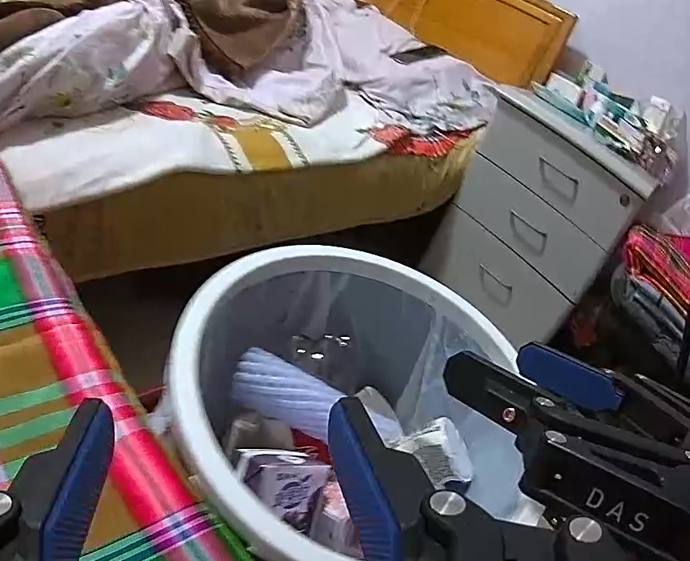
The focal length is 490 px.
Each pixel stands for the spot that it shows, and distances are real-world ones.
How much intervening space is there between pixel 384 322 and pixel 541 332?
785 mm

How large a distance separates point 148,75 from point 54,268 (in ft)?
1.874

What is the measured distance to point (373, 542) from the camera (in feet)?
0.273

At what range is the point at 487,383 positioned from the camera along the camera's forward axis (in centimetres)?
17.5

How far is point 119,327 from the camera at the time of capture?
0.696 m

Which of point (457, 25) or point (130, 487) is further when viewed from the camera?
point (457, 25)

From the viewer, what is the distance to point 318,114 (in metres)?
0.886

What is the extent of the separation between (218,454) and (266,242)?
2.035 feet

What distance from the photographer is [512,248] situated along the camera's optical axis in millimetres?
1045

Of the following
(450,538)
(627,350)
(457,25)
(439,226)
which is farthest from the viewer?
(457,25)

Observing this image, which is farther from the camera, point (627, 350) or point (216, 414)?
point (627, 350)

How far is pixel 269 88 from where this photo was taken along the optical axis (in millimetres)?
882

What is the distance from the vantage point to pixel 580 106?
1.101 meters

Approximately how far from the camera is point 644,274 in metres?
0.717

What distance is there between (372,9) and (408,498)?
1632 millimetres

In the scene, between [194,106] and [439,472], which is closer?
[439,472]

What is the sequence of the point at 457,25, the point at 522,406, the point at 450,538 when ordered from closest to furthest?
the point at 450,538, the point at 522,406, the point at 457,25

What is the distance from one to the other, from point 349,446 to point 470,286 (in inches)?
42.44

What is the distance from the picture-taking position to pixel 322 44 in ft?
3.447

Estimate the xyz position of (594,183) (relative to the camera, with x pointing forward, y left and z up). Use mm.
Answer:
(888, -511, 186)

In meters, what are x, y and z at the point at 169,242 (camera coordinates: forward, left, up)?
(0.655, 0.243, 0.053)

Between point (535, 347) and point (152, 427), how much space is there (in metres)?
0.186

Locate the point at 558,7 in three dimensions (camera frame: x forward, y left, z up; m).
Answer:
(1.132, -0.641, 0.733)
